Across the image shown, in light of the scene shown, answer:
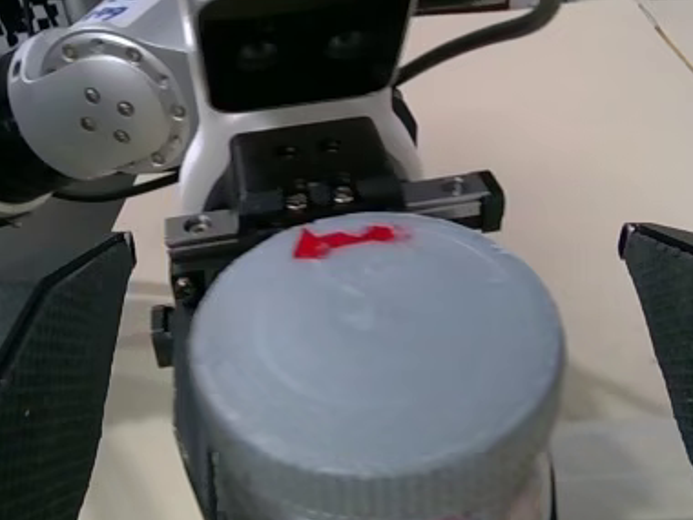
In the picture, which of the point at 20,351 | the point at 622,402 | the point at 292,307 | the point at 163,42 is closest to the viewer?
the point at 20,351

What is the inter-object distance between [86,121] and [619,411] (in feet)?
0.78

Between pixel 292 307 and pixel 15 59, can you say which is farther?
pixel 15 59

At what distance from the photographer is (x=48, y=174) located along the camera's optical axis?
0.27 m

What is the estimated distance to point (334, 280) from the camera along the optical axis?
0.10m

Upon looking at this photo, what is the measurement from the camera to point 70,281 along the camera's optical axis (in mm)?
79

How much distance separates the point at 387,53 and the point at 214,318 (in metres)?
0.08

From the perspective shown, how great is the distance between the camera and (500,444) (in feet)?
0.27

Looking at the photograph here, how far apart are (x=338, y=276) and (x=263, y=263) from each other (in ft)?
0.04

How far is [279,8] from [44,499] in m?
0.09

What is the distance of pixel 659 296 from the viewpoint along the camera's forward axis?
0.313 feet

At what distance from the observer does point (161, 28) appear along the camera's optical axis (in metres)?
0.23

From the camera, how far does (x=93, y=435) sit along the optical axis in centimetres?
8.5

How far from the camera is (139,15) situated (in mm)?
234

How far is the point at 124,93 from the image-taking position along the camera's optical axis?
0.764 feet

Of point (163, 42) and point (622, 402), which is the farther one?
point (622, 402)

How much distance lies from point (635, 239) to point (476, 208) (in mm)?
65

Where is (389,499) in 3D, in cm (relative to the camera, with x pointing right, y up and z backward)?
(0.4, -2.5, -7.8)

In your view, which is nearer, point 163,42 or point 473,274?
point 473,274

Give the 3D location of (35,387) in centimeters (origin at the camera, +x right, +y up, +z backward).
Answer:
(-3.0, -1.2, -7.1)

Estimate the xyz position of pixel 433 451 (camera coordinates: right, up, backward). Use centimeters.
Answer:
(0.9, -2.0, -7.8)

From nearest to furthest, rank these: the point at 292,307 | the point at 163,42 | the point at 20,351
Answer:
the point at 20,351
the point at 292,307
the point at 163,42

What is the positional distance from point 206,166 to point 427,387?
0.11 metres
